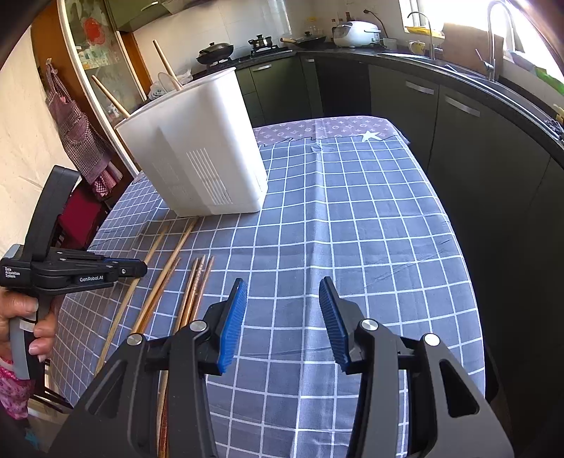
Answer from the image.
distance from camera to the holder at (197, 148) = 18.5 cm.
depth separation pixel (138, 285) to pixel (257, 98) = 123.9 cm.
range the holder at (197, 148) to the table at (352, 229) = 16.9 cm.
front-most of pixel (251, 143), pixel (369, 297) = Pixel (369, 297).
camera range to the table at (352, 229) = 20.7 cm.
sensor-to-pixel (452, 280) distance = 14.5 cm.
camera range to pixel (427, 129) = 55.8 cm.
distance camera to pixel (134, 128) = 16.6 cm.
